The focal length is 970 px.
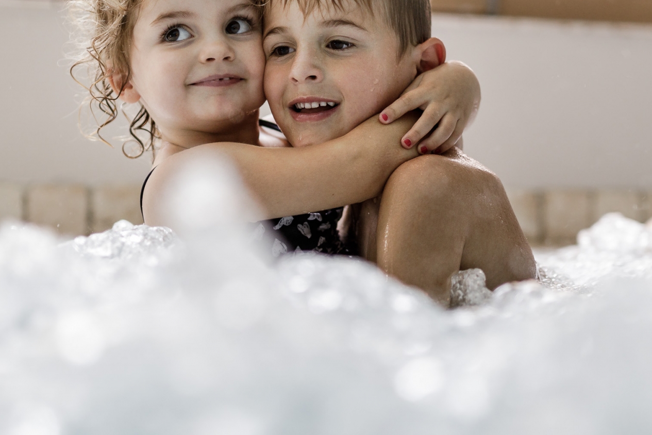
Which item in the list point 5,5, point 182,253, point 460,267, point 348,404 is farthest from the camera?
point 5,5

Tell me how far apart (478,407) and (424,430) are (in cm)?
3

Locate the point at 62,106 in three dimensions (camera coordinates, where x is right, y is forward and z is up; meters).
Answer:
(-0.58, 2.19, 0.25)

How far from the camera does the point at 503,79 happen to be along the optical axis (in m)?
2.38

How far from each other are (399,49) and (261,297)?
75 cm

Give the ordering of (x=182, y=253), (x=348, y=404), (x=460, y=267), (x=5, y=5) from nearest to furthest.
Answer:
(x=348, y=404), (x=182, y=253), (x=460, y=267), (x=5, y=5)

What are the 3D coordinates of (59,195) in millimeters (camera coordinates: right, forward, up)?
(-577, 2154, 49)

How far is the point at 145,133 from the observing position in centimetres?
225

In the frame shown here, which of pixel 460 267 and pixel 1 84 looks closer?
pixel 460 267

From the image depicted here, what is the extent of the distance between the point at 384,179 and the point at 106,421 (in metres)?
0.73

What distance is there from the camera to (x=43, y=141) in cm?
220

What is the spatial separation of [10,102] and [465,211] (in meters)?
1.42

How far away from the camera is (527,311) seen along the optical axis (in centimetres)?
77

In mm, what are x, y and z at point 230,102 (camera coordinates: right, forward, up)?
(-119, 1221, 143)

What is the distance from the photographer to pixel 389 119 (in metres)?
1.12

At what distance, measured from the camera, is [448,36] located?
2372 millimetres

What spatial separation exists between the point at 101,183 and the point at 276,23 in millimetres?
1128

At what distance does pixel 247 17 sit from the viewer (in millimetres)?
1238

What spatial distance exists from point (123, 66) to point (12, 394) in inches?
38.3

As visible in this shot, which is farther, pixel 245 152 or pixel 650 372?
pixel 245 152

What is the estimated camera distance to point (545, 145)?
2.41 metres

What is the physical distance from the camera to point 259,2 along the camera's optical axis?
1.26 meters

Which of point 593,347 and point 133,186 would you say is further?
point 133,186
